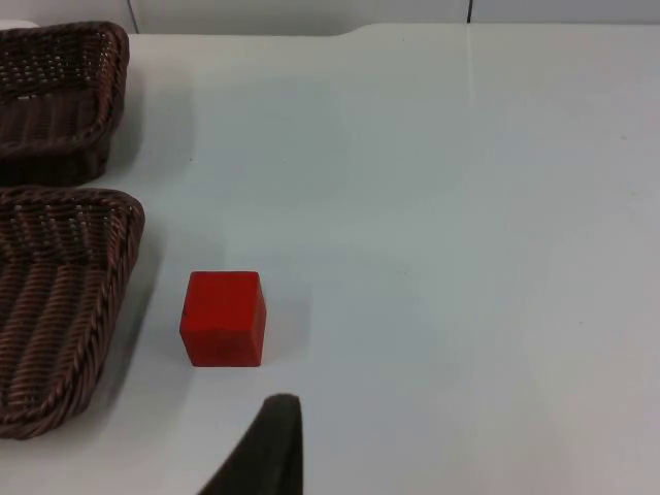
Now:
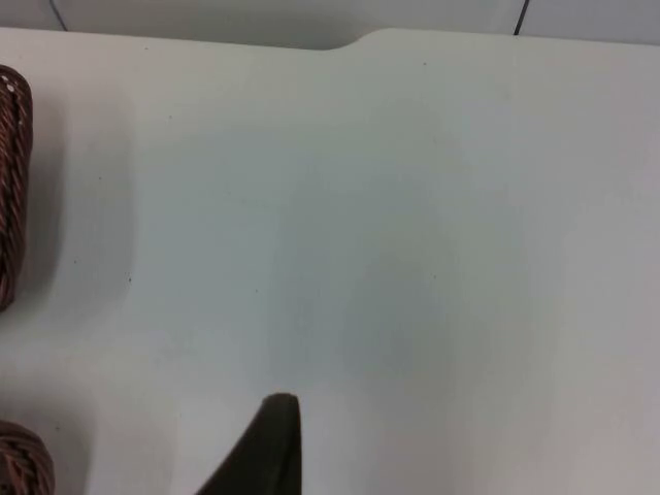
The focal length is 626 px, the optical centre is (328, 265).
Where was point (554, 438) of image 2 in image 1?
[512, 232]
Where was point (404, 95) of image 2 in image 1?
[390, 57]
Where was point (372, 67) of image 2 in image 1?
[366, 44]
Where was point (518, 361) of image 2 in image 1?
[482, 192]
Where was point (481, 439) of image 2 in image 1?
[456, 236]
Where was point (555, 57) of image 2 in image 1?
[497, 33]
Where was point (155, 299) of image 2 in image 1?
[210, 170]
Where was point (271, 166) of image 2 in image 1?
[294, 97]
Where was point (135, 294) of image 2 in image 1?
[195, 168]
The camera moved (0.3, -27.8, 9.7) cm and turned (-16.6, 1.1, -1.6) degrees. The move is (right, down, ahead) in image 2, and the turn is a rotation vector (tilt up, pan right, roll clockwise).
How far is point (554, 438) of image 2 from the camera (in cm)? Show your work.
In image 1: (512, 232)
Lens distortion: small
With the camera's turn undone = (512, 232) rotated by (16.6, -1.1, 1.6) degrees = (513, 48)
Disparity in y = 48 - 438 = -390 px
Pixels from centre = 48 - 265 = -217 px
Depth = (focal length * move down - pixels from centre * move ahead) / disparity = (626 * (-27.8) - (-217) * 9.7) / (-390) = (-17402.8 - (-2104.9)) / (-390) = -15297.9 / (-390) = 39.2 cm
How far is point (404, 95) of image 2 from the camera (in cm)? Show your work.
In image 1: (390, 57)
Lens distortion: small
With the camera's turn undone = (390, 57) rotated by (16.6, -1.1, 1.6) degrees = (396, -170)
Disparity in y = -170 - 95 = -265 px
Pixels from centre = -170 - 265 = -435 px
Depth = (focal length * move down - pixels from centre * move ahead) / disparity = (626 * (-27.8) - (-435) * 9.7) / (-265) = (-17402.8 - (-4219.5)) / (-265) = -13183.3 / (-265) = 49.7 cm
